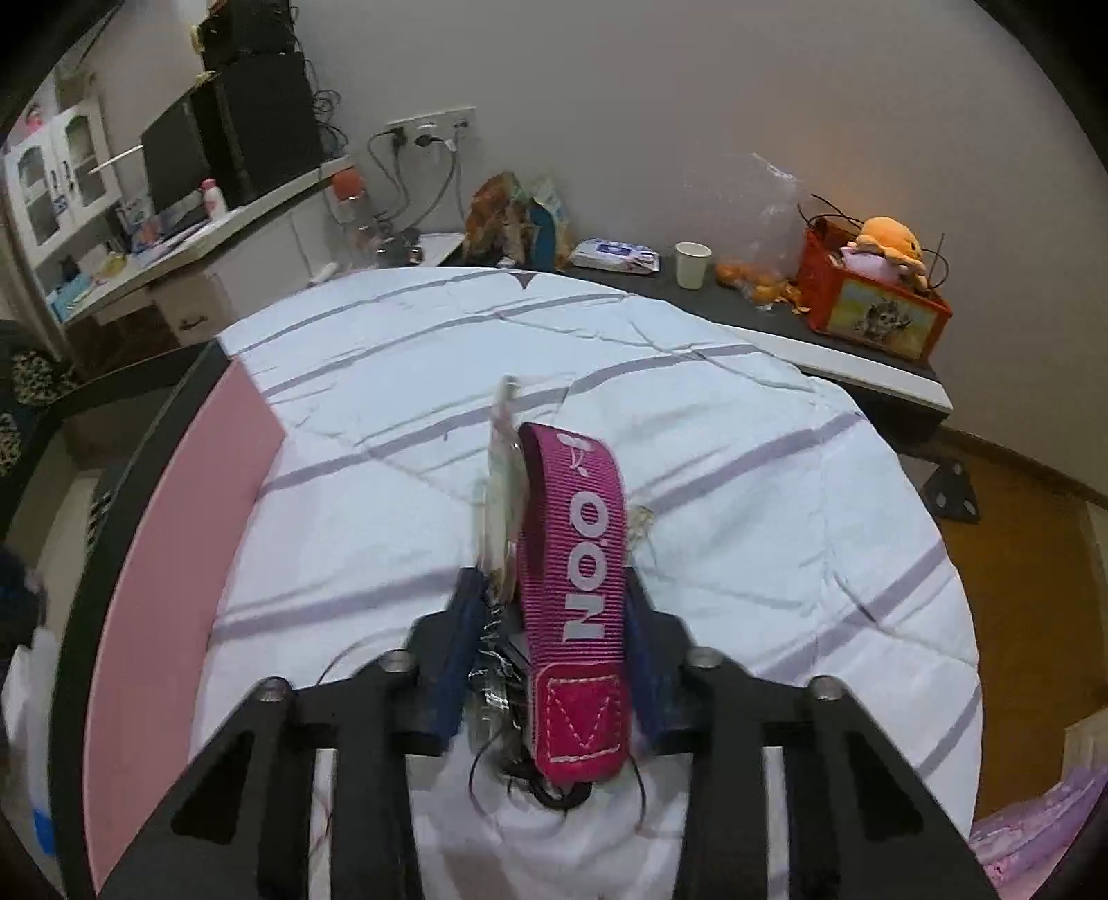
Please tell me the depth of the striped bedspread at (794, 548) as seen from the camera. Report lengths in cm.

~11.7 centimeters

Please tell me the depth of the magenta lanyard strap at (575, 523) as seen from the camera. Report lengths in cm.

~9.8 centimeters

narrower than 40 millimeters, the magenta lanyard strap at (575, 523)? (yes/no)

Yes

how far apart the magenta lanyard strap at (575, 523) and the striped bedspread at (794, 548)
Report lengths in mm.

~75 millimeters

